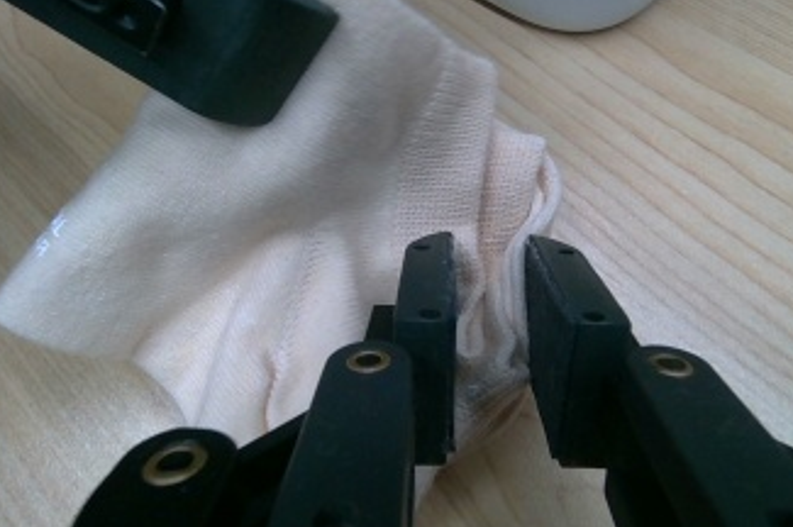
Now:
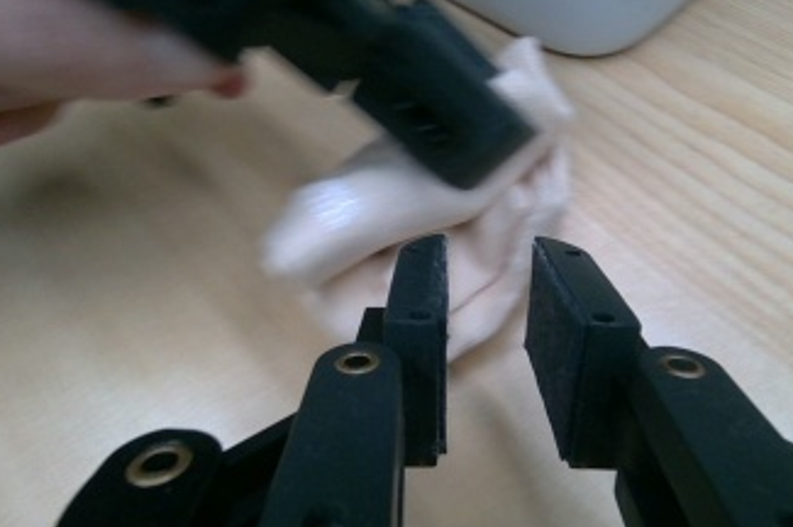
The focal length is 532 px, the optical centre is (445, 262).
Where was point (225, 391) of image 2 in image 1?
hidden
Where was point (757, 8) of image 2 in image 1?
out of view
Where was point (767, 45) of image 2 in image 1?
[789, 16]
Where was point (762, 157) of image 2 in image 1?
[786, 158]
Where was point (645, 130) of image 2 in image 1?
[647, 125]
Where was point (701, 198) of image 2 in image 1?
[715, 212]
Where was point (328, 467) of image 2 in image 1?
on the gripper
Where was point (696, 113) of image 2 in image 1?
[708, 103]
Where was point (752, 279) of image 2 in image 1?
[777, 314]
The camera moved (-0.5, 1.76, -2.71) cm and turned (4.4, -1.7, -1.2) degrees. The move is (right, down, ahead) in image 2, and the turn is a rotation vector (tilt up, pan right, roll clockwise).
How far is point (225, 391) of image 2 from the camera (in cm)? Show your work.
In image 1: hidden, so can't triangulate
Depth by eye ≈ 13.2 cm
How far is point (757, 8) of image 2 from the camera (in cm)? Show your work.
In image 1: out of view, so can't triangulate
Depth by eye ≈ 19.9 cm
